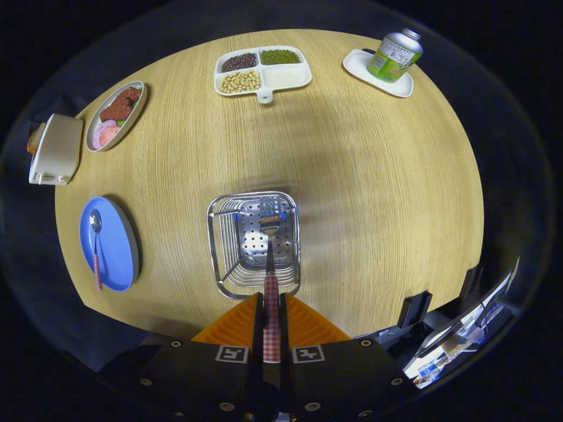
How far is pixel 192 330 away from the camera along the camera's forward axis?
27.7 cm

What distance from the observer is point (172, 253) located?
265 mm

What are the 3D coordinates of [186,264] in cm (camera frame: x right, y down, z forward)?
(-14.9, 9.5, 26.6)

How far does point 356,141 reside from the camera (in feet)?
0.804

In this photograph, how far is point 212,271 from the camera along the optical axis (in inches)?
10.46

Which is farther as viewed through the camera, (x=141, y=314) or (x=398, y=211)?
(x=141, y=314)

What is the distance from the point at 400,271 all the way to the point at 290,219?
0.700ft

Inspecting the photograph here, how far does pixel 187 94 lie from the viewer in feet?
0.806

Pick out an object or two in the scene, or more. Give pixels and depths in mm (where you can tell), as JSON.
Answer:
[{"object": "white toaster", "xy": [56, 150]}, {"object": "fork", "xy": [271, 275]}, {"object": "round wooden table", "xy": [373, 193], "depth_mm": 251}, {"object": "spoon", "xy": [95, 245]}, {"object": "blue plate", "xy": [118, 245], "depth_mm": 259}, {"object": "green can", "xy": [396, 56]}]

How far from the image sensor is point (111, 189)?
0.870ft

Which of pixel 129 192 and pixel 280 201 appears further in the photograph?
pixel 129 192

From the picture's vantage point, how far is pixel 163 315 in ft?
0.911

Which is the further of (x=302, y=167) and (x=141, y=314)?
(x=141, y=314)

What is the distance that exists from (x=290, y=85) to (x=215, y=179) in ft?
0.663

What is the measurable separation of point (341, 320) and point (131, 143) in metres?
0.526

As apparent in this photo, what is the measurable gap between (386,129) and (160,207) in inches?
15.04

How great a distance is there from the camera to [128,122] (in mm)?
231

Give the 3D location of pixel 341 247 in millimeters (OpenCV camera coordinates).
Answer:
(85, 58, 259)
